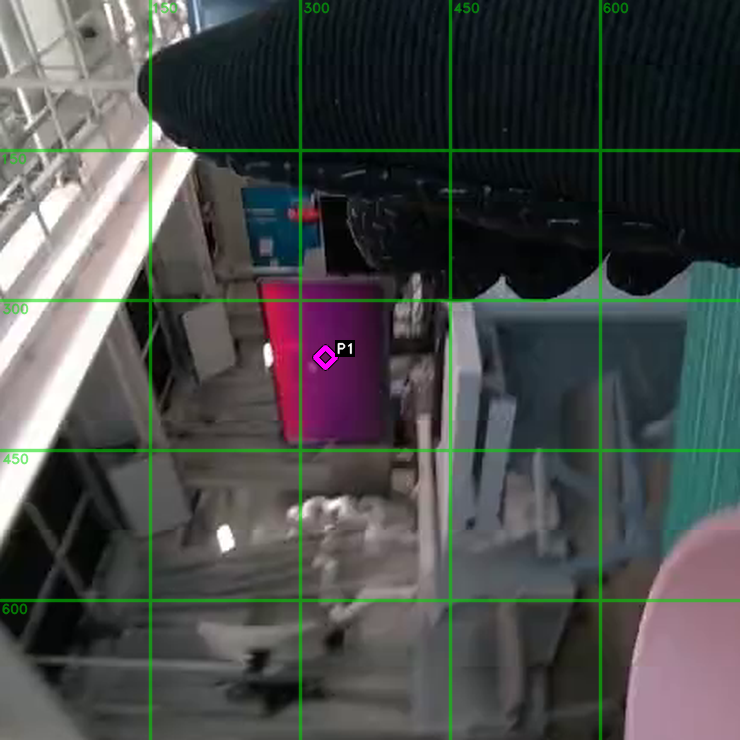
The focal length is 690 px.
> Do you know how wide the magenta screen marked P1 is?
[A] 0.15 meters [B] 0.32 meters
B
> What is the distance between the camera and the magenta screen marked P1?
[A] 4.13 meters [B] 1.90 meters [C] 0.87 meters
B
